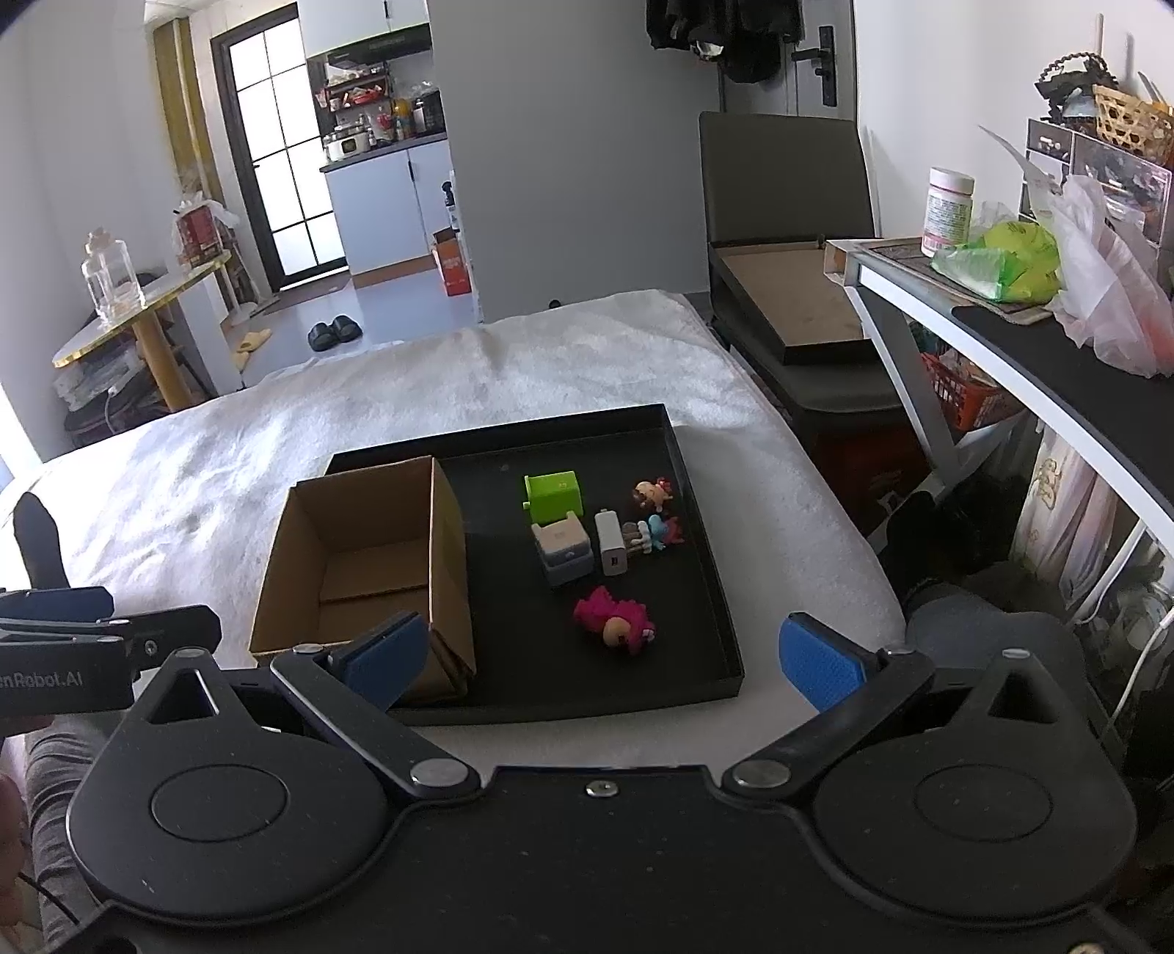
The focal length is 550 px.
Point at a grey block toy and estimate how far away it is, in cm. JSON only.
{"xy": [563, 547], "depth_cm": 41.7}
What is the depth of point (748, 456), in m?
0.53
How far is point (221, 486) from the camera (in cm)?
61.2
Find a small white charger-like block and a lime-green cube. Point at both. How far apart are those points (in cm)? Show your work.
Small white charger-like block: at (611, 552), depth ~ 42.6 cm
Lime-green cube: at (555, 496), depth ~ 45.9 cm
Offset in the image plane ~ 6.4 cm
Depth offset = 45.9 - 42.6 = 3.3 cm
Straight-line distance = sqrt(offset in the image plane**2 + depth offset**2) = sqrt(6.4**2 + 3.3**2) = 7.2 cm
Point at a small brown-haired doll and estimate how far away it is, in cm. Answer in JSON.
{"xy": [651, 494], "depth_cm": 47.1}
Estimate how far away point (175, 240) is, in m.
0.87
